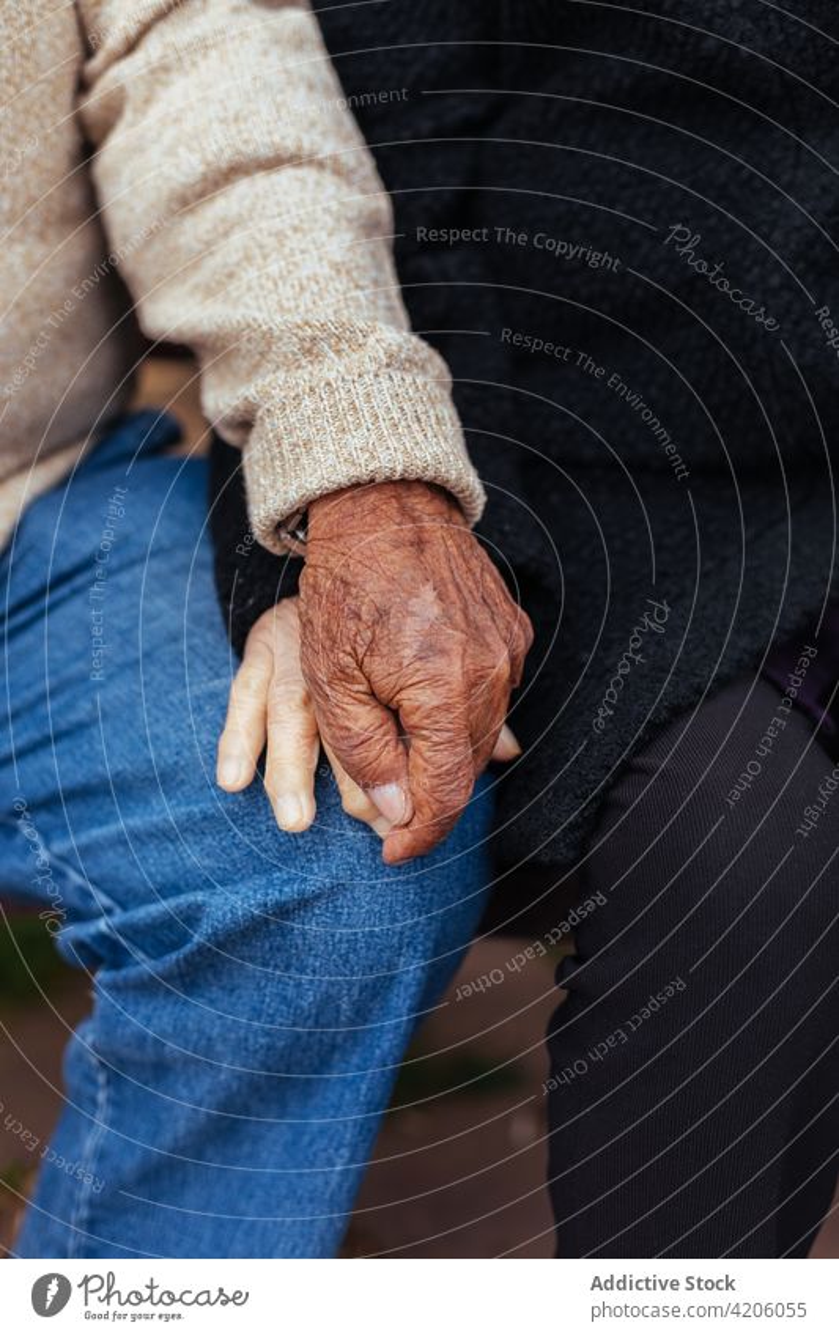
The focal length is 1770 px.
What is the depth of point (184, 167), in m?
0.801
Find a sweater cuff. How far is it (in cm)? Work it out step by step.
Location: (354, 444)
Edges: (244, 463), (458, 428)
Size in pixels = sqrt((458 - 244)^2 + (463 - 428)^2) = 217 px
Actual size ≈ 9.2 cm
Depth = focal length * actual size / size in pixels = 1770 * 9.2 / 217 = 75.0 cm
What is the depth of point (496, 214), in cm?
85.3
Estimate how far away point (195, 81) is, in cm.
80.2
